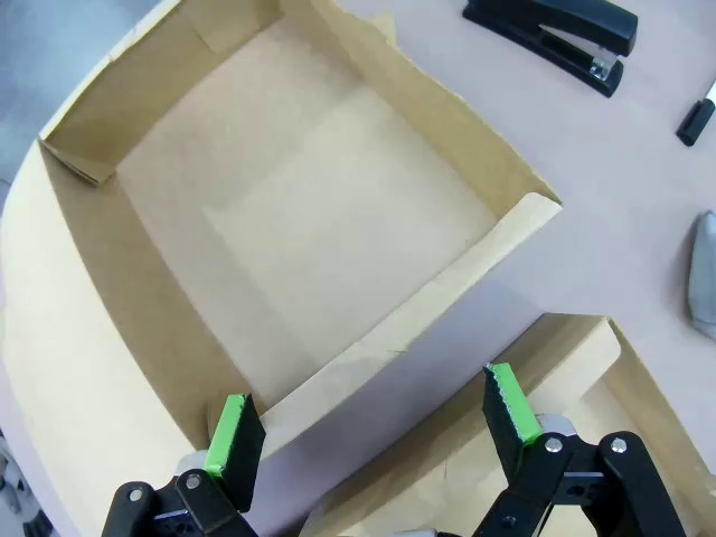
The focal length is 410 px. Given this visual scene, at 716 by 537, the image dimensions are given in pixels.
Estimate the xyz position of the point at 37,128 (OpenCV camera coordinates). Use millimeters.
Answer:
(-328, -150, 304)

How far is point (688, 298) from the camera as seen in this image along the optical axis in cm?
20.5

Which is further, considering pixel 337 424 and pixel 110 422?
pixel 337 424

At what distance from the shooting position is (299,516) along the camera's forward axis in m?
0.23

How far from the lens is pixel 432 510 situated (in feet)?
0.45

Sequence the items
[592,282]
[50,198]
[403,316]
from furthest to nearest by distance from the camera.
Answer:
[592,282]
[50,198]
[403,316]

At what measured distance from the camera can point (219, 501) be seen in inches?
3.19

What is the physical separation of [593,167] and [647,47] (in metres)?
0.14

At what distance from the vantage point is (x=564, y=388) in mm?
136

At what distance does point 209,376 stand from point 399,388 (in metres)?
0.11

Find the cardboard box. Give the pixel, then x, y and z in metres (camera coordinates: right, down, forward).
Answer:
[448, 286], at (0.036, 0.005, 0.158)

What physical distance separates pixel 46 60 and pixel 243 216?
349mm

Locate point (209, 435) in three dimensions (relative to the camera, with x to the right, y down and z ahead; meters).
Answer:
(-0.070, 0.076, 0.173)

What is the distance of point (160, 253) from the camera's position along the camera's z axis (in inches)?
10.22

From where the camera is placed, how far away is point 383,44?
187 mm

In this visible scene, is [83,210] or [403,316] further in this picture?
[83,210]

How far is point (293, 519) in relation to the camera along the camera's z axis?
0.764 feet

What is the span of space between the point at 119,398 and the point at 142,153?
18.7 cm
